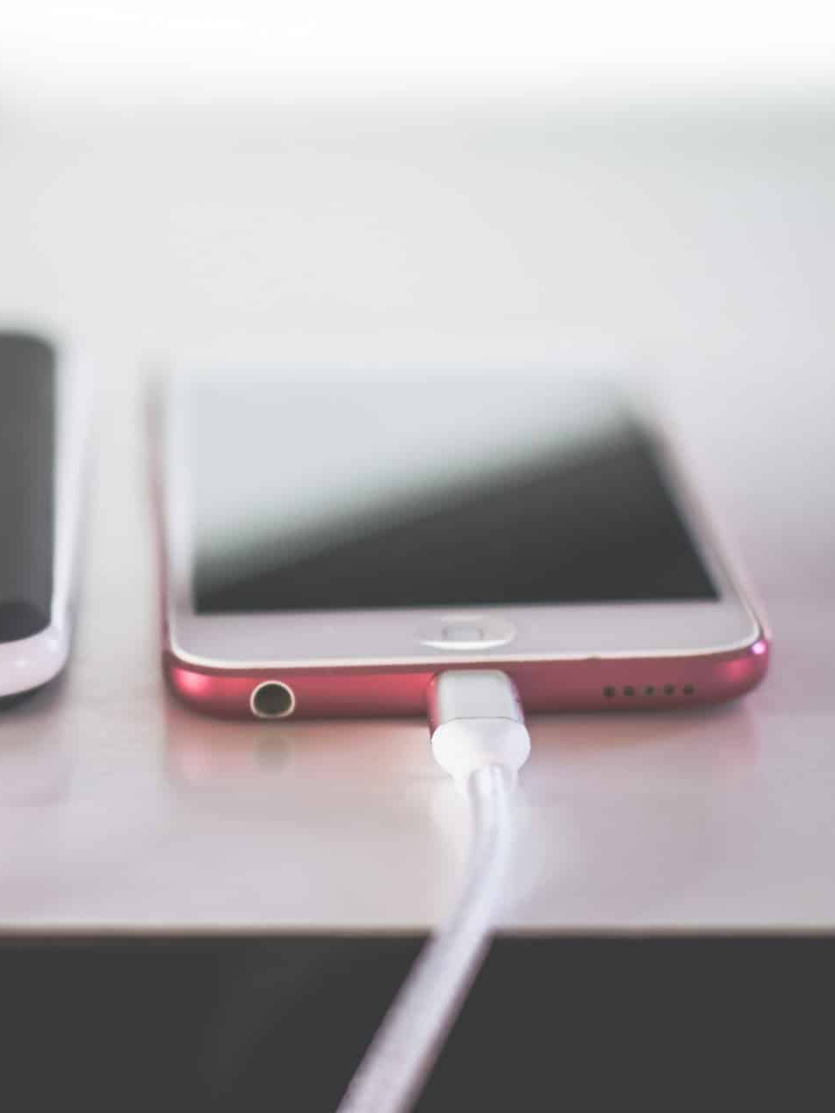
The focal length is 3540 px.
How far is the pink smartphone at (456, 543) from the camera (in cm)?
35.9
